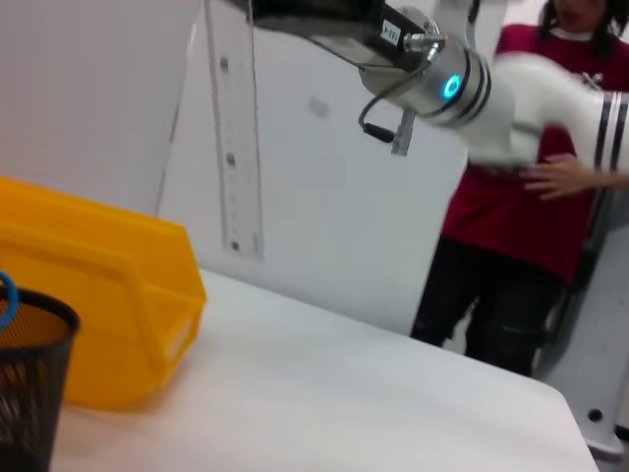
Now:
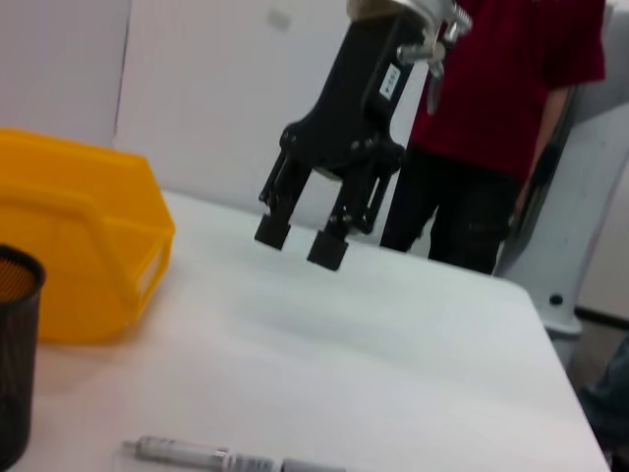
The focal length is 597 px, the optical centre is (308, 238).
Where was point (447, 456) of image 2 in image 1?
out of view
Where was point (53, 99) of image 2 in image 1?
[103, 177]
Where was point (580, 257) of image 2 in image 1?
[620, 369]
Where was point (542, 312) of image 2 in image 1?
[580, 426]
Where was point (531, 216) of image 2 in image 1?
[567, 324]
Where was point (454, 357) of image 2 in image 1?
[488, 454]
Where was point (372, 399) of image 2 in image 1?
out of view
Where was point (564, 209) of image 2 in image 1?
[602, 318]
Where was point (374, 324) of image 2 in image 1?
[404, 414]
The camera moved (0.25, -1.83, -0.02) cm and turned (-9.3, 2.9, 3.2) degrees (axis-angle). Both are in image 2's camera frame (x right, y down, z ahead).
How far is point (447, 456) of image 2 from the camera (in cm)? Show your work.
Same point in image 1: out of view, so can't triangulate
Estimated depth ≈ 41.5 cm
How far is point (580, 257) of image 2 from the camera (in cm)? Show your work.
Same point in image 1: (620, 369)
Lens distortion: small
Without the rotation = (620, 369) rotated by (9.3, -2.9, -3.2) degrees = (581, 252)
Shift in y = 252 - 257 = -5 px, too small to triangulate
Estimated depth ≈ 200.6 cm
